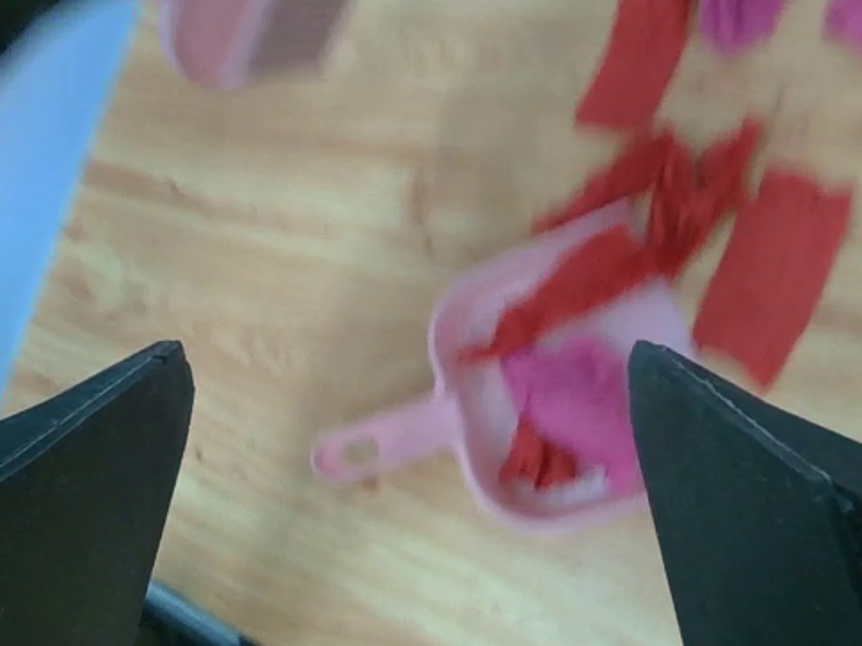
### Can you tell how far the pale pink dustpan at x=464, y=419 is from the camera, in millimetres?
412 mm

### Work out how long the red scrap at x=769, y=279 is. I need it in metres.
0.093 m

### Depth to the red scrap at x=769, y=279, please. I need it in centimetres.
36.5 cm

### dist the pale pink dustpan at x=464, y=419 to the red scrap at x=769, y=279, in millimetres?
167 mm

